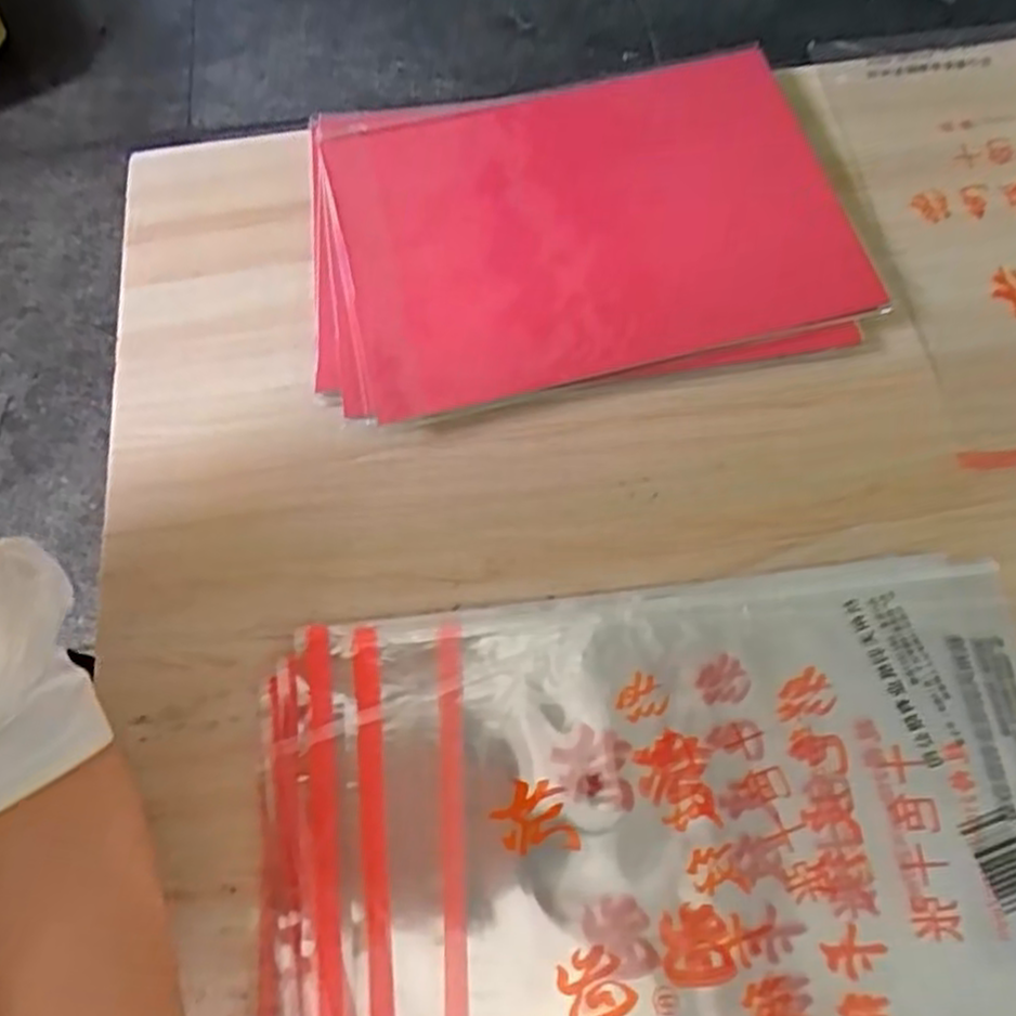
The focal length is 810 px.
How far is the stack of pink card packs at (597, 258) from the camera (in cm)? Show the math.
Edge pixels: (313, 382), (885, 287)
True size ≈ 36.8 cm
Apparent size = √((885 − 313)² + (382 − 287)²) = 580 px
Distance = focal length × true size / apparent size = 810 × 36.8 / 580 = 51.4 cm
